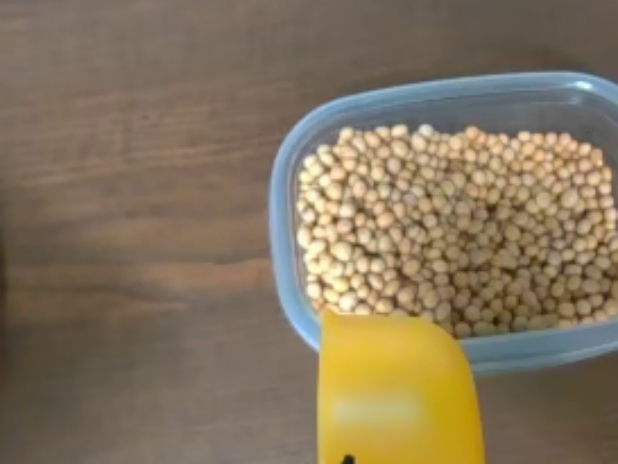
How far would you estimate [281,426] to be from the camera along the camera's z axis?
1.101ft

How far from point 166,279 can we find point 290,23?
0.161 m

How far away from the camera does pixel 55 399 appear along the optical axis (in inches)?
13.74

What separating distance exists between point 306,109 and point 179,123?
69 millimetres

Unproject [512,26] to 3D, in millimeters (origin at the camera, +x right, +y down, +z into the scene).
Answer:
(111, -111, 408)

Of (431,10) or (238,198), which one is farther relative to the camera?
(431,10)

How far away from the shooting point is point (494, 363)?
27.3 centimetres

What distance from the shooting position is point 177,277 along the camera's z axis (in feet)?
1.204

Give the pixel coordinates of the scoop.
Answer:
[401, 433]

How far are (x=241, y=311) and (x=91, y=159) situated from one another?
12.0 centimetres

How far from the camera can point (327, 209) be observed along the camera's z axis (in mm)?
300

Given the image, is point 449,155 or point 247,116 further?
point 247,116

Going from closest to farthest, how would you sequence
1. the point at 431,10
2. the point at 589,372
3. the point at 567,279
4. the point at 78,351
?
1. the point at 567,279
2. the point at 589,372
3. the point at 78,351
4. the point at 431,10

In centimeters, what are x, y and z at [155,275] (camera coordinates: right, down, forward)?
(-7.7, 2.2, 36.8)

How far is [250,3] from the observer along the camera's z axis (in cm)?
42.5

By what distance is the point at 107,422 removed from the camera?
34.3 centimetres

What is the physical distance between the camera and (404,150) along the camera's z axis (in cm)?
31.7
